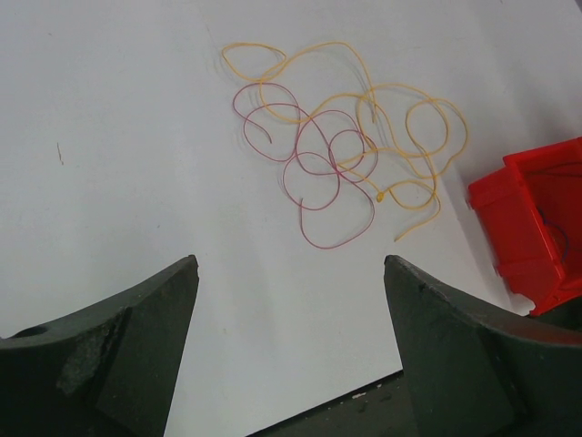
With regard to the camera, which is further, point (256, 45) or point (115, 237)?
point (256, 45)

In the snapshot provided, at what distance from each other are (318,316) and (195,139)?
0.23 meters

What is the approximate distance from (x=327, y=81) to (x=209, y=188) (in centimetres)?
21.1

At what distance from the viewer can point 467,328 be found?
0.259ft

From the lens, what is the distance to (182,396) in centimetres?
32.4

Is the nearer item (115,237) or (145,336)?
(145,336)

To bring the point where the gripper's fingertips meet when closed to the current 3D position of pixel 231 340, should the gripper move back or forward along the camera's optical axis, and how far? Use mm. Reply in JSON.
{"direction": "forward", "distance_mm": 198}

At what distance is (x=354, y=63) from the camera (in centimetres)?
47.5

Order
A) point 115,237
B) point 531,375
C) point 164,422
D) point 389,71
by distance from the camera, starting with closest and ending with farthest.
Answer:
point 531,375 < point 164,422 < point 115,237 < point 389,71

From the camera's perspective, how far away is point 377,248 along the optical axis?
412 millimetres

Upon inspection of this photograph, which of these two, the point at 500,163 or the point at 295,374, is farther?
the point at 500,163

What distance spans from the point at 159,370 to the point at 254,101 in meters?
0.37

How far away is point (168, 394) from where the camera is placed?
115 mm

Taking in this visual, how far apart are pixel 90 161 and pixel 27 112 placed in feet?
0.26

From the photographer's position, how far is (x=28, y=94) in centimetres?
36.2

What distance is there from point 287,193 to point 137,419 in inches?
12.63

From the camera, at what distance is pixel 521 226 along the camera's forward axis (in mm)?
396

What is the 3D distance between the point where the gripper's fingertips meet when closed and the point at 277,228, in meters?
0.24

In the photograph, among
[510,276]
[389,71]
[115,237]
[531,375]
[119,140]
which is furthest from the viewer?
[389,71]

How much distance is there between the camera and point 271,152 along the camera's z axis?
41.1cm

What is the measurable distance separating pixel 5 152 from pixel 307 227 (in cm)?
31.0

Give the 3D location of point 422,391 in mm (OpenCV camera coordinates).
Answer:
(39, 52, 107)

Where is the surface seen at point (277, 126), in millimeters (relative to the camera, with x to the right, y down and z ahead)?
(-19, -113, 422)

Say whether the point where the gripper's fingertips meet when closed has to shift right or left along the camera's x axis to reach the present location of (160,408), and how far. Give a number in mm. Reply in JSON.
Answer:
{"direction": "left", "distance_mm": 39}

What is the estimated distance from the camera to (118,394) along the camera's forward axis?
8.2 centimetres

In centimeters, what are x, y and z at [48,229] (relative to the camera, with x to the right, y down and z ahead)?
(-23.3, 0.8, 33.4)

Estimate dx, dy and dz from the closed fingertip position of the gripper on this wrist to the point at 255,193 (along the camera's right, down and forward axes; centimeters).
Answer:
(-4.1, -4.8, 24.4)
